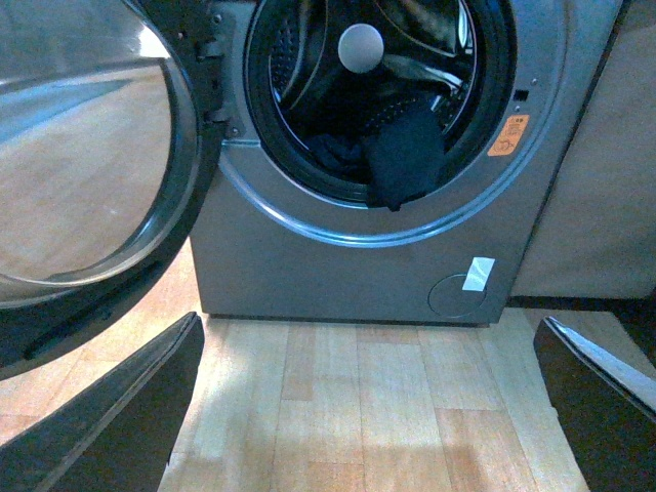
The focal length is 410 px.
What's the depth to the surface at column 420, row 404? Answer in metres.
0.728

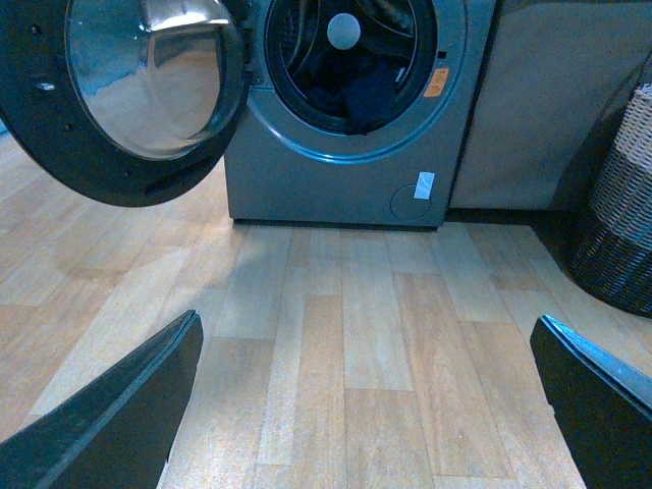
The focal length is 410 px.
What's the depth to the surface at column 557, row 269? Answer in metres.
1.072

